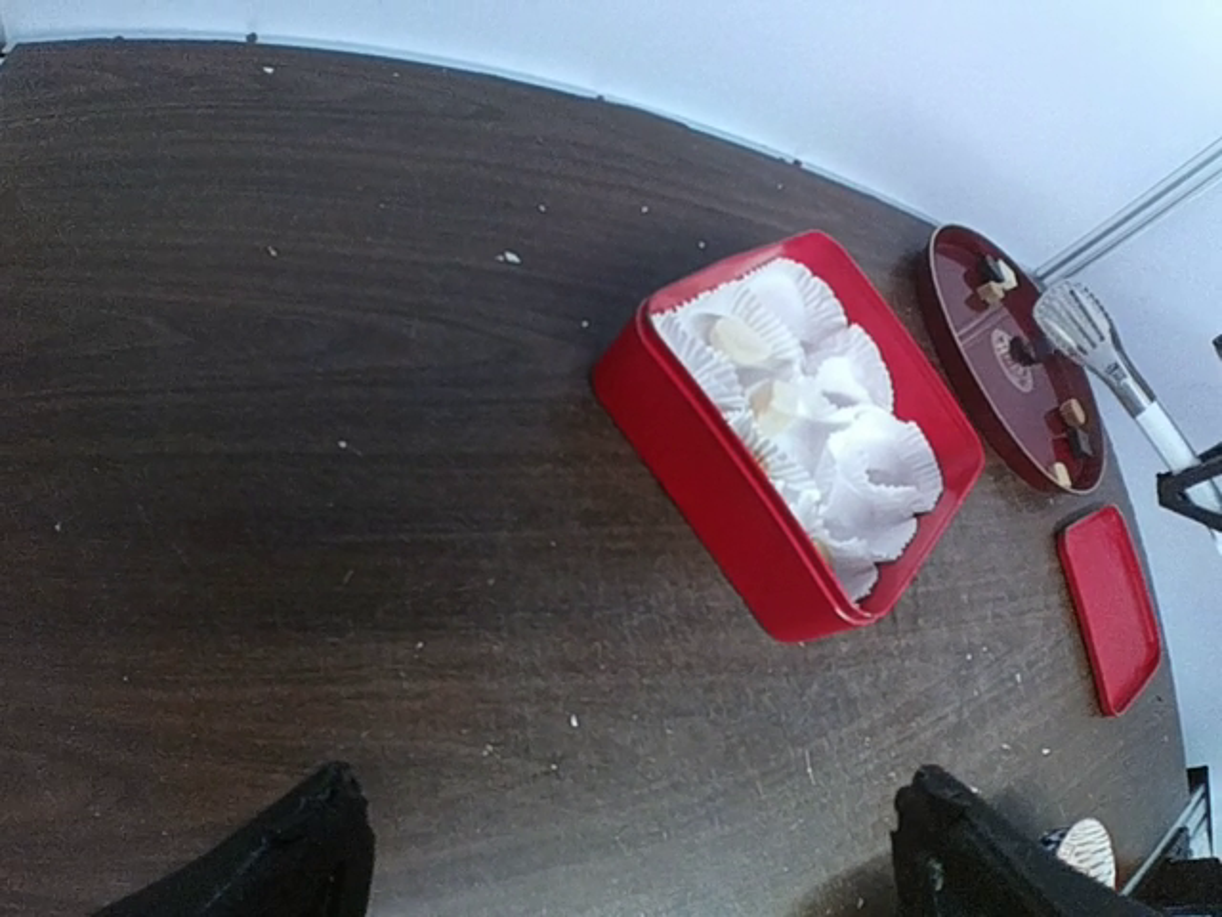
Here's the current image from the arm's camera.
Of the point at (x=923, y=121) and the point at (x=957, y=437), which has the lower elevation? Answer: The point at (x=957, y=437).
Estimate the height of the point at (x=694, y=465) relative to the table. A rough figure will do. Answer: About 0.03 metres.
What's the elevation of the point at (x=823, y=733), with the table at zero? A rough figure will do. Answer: About 0.00 metres.
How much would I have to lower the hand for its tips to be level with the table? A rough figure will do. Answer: About 0.16 metres.
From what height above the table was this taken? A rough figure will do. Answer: About 0.26 metres.
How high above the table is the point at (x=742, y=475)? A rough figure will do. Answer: About 0.05 metres.
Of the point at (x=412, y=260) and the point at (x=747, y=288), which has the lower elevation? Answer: The point at (x=412, y=260).
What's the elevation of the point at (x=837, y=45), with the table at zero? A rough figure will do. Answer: About 0.11 metres.
